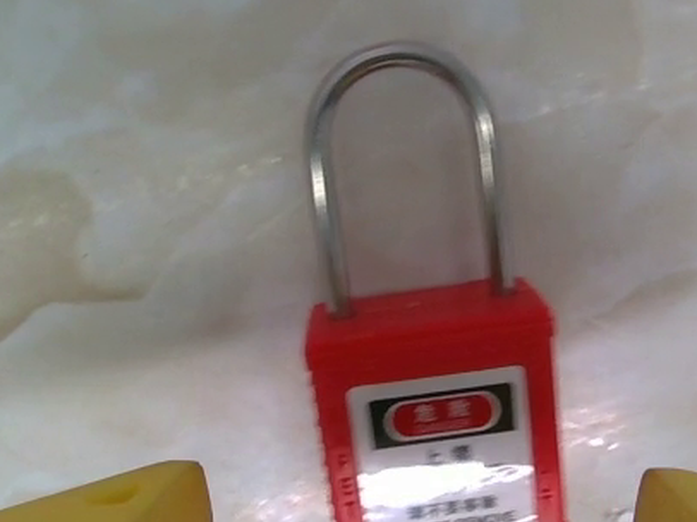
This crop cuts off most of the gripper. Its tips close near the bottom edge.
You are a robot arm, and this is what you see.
Forward distance along the gripper's axis, fingertips to the red padlock at (438, 437)? -> 1.3 cm
Estimate how far the red padlock at (438, 437) sits to the left or right of the gripper tips. -> right: 0.2 cm
